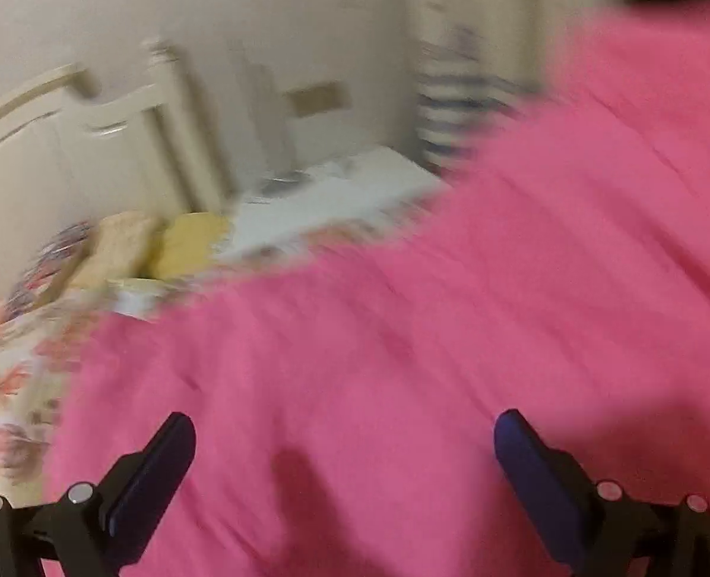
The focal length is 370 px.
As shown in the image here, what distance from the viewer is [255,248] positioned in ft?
2.529

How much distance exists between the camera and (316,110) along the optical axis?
1.019 metres

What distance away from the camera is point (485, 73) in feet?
2.400

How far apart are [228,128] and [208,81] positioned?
163 mm

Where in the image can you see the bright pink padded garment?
[465,338]

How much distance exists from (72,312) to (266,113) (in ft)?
2.727

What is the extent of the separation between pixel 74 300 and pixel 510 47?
2.972ft

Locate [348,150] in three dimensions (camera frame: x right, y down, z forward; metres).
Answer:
(-0.020, -0.440, 1.113)

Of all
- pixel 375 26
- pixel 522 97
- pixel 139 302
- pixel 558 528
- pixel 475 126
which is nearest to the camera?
pixel 558 528

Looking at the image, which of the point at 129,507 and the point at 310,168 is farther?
the point at 310,168

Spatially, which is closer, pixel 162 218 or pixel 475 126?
pixel 475 126

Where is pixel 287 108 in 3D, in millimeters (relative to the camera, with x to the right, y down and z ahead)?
(-198, -540, 990)

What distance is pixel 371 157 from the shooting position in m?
1.050

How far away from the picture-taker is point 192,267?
790 millimetres

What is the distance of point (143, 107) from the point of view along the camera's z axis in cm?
81.0

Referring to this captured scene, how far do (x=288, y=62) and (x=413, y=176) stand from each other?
508 millimetres

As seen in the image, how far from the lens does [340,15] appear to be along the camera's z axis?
86.3cm

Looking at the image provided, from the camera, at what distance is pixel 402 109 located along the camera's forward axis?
1.081 metres
